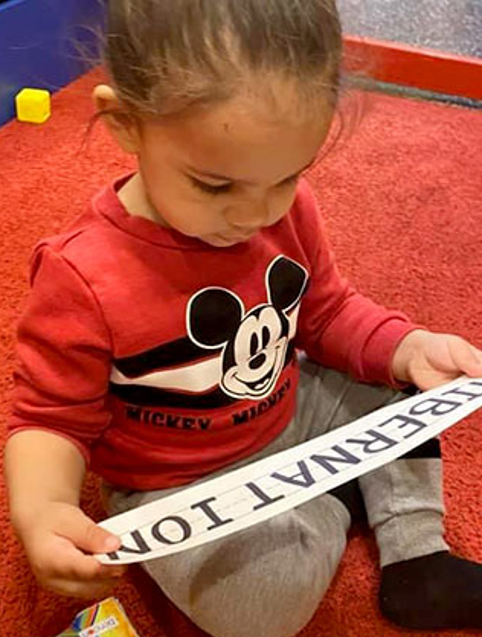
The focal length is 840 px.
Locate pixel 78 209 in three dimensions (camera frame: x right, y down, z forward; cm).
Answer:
(-24, -16, 124)

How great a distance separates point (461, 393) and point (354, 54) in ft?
0.86

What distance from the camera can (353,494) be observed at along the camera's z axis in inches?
31.0

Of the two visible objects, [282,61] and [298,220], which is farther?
[298,220]

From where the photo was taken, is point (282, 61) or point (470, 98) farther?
point (470, 98)

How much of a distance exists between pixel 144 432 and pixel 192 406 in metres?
0.05

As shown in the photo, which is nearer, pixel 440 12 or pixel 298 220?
pixel 298 220

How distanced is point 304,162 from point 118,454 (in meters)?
0.28

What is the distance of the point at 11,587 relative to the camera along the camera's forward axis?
720 mm

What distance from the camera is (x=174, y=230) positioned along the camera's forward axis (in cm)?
60

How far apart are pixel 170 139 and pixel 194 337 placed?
16 cm

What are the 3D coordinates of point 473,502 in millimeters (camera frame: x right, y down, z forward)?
(229, 181, 838)

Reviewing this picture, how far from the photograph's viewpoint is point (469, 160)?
1.48 metres

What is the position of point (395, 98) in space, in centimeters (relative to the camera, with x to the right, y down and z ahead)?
(31, -44, 170)

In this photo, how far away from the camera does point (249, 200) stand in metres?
0.53

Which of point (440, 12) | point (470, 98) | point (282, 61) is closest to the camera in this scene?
point (282, 61)

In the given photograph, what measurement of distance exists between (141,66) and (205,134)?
0.21 feet

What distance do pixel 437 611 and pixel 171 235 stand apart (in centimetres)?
38

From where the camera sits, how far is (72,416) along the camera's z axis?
23.4 inches

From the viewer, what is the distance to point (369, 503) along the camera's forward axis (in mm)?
762

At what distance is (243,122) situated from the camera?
1.62ft

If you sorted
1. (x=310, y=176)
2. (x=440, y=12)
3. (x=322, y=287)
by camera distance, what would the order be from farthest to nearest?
(x=440, y=12), (x=310, y=176), (x=322, y=287)

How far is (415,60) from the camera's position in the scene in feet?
5.64
